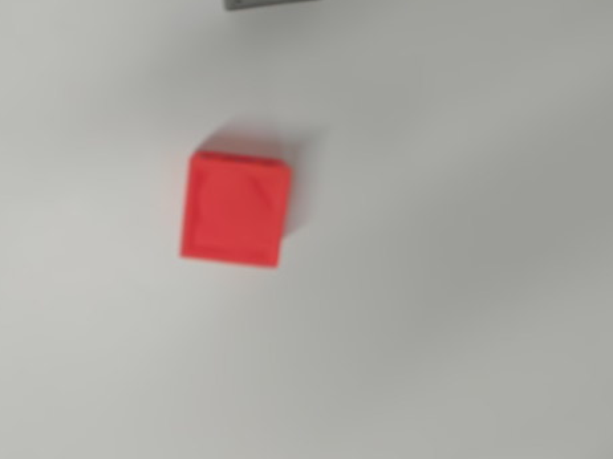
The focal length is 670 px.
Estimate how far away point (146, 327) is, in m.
0.432
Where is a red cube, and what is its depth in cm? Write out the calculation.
Position in the image: (235, 212)
Opposite edges: (186, 202), (286, 214)
Apparent span = sqrt((286 - 186)^2 + (214 - 202)^2) = 101 px
Physical span ≈ 5.4 cm
Depth = focal length * physical span / apparent span = 670 * 5.4 / 101 = 35.8 cm
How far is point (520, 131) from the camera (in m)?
0.392
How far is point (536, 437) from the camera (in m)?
0.453
